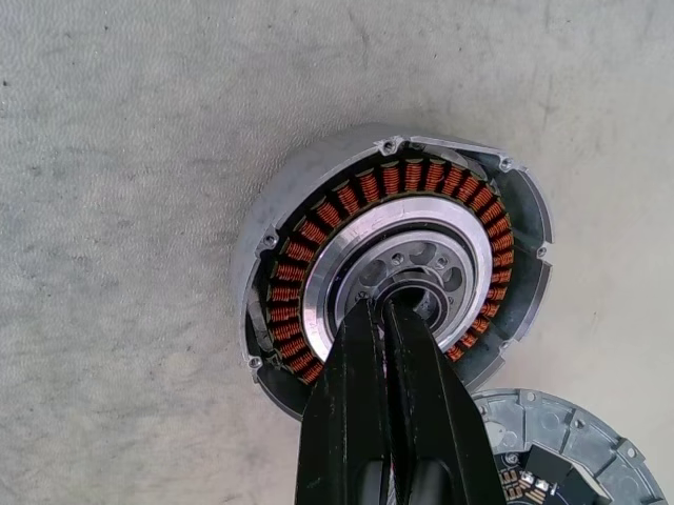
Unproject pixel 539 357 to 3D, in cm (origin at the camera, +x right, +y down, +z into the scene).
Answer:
(9.2, 4.7, 18.3)

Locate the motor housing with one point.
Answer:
[306,200]

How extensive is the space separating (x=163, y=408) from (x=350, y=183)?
92 millimetres

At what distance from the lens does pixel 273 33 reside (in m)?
0.102

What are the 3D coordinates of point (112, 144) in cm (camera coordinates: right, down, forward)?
(-5.1, -2.5, 9.7)

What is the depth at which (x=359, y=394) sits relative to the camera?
6.6 cm

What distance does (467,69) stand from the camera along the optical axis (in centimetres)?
12.2

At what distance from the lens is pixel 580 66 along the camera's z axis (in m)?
0.135

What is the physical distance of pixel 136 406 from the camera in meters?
0.124

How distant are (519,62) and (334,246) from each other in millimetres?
87

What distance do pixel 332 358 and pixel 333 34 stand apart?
0.081 meters

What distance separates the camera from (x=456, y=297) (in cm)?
10.9

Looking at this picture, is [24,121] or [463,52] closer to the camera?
[24,121]

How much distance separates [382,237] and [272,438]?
95 mm

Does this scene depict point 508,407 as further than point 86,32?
Yes

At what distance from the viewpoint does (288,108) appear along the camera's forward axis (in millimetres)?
109

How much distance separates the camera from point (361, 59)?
0.111 metres
